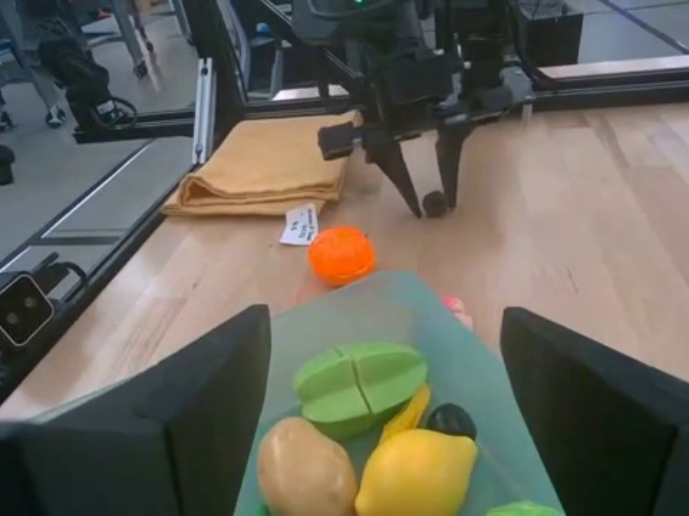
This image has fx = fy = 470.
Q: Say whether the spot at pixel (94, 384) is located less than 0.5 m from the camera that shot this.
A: Yes
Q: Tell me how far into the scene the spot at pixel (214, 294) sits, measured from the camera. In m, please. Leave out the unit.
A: 0.387
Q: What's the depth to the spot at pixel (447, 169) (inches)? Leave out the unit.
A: 17.1
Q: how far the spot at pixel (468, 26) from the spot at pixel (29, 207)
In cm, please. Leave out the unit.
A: 270.6
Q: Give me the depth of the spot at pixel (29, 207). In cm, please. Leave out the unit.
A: 249.9
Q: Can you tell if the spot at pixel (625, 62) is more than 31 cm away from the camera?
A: Yes
